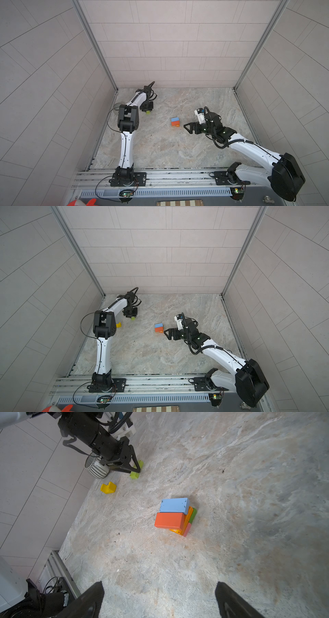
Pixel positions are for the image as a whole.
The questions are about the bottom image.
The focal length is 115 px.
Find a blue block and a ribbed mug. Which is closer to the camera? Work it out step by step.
Blue block: at (173, 504), depth ~ 24.0 cm
Ribbed mug: at (97, 467), depth ~ 47.9 cm
Compare the depths: 24.0 < 47.9
Closer: blue block
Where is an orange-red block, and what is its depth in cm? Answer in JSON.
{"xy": [168, 519], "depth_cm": 23.4}
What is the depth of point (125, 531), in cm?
35.7
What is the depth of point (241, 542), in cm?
19.7
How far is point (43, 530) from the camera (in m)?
0.548
